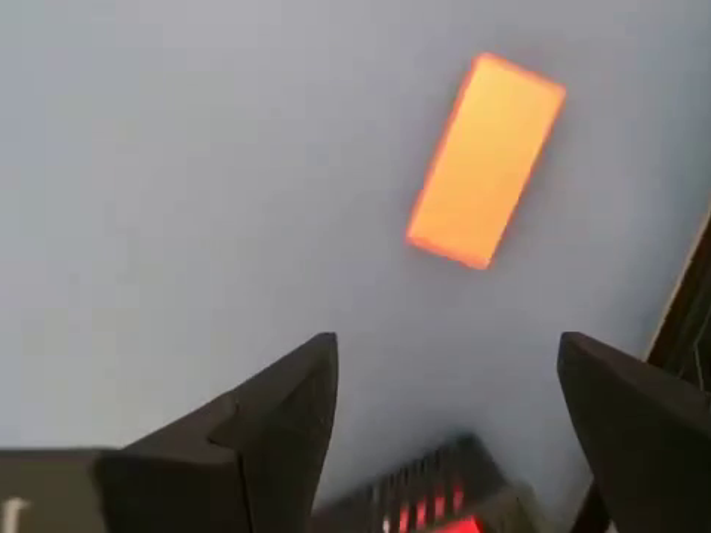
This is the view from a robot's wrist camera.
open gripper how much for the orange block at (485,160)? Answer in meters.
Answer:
0.031 m.
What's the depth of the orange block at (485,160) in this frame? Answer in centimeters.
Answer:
15.2 cm.
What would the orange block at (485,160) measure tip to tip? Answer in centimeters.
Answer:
6.2 cm.
